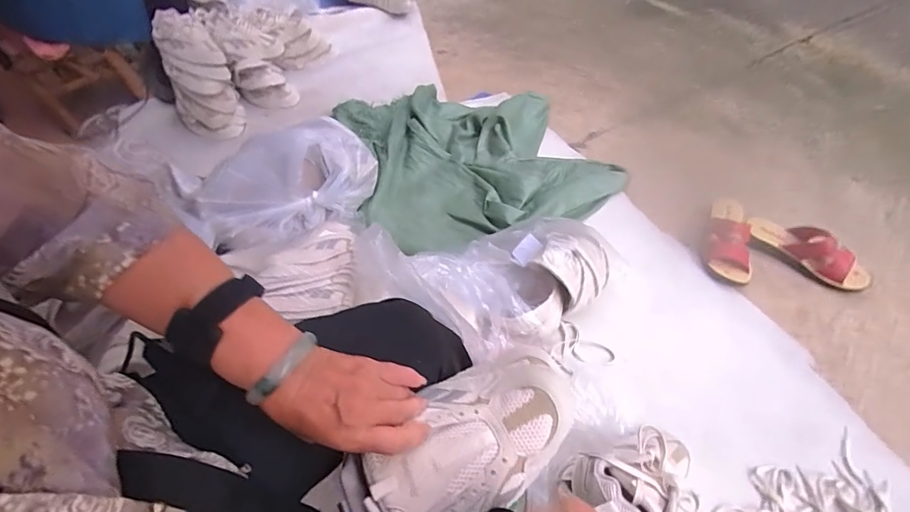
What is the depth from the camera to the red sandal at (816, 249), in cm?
87.6
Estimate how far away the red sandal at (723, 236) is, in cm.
90.0
